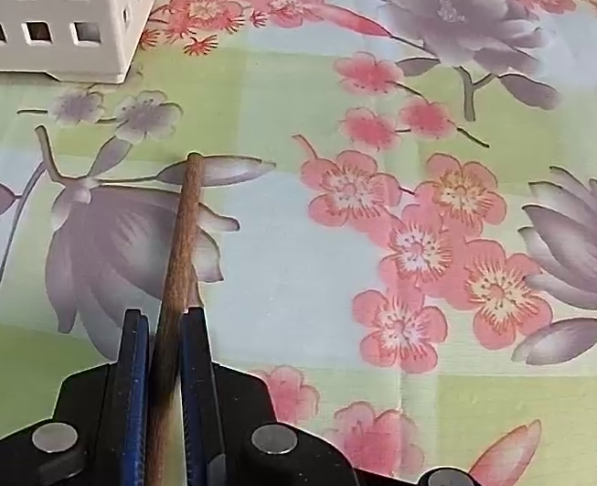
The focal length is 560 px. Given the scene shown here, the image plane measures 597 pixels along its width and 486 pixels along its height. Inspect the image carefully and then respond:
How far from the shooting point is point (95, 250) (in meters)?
0.145

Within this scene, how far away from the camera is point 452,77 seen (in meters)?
0.198

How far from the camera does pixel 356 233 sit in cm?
15.6

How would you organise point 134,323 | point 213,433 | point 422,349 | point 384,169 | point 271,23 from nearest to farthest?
point 213,433 → point 134,323 → point 422,349 → point 384,169 → point 271,23

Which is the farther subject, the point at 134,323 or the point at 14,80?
the point at 14,80

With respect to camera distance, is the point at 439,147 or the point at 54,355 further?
the point at 439,147

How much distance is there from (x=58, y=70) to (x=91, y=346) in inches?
3.86

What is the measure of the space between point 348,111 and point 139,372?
118mm

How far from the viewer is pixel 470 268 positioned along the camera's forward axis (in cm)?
15.4

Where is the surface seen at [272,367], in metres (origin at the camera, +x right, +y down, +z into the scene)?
(-0.005, 0.030, 0.133)

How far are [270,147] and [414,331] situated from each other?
70 mm

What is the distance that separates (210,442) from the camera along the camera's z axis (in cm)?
8.1

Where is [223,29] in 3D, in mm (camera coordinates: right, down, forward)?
(-26, -80, 202)

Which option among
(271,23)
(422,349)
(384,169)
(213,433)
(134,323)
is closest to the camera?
(213,433)

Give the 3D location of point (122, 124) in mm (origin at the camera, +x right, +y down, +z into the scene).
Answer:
(-55, -38, 170)

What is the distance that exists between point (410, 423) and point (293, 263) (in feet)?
0.170

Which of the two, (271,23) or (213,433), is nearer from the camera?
(213,433)

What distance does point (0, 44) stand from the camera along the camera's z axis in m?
0.160

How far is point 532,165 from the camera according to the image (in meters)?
0.178

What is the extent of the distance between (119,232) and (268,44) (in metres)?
0.094

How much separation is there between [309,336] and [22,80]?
135 millimetres

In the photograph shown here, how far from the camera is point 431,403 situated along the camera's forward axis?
13.2 centimetres

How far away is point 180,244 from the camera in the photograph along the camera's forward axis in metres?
0.147
